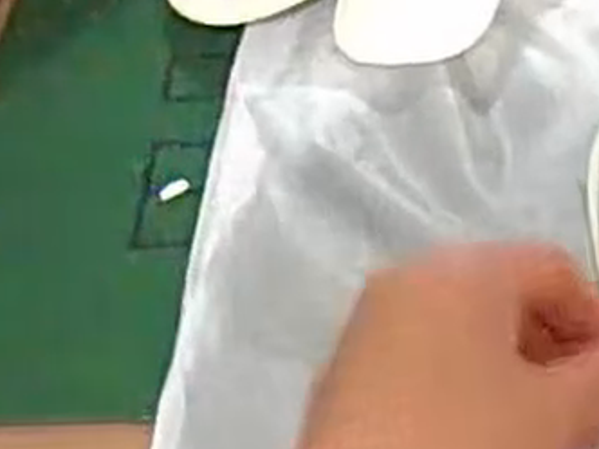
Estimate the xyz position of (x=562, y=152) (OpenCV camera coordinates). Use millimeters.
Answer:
(105, -29, 534)

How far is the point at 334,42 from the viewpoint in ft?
1.958

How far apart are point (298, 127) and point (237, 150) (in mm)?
27

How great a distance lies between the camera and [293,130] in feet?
1.858

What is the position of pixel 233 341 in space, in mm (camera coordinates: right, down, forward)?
(-22, 42, 492)

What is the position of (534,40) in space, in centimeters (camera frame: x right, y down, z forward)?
(10.3, -8.1, 58.2)

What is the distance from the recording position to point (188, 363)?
487 millimetres

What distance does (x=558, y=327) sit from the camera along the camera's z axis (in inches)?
14.76

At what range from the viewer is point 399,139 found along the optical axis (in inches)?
21.92

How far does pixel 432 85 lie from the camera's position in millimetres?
572

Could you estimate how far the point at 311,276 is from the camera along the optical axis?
1.664 ft

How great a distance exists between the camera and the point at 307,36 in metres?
0.601

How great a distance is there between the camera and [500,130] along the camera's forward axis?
0.548 metres
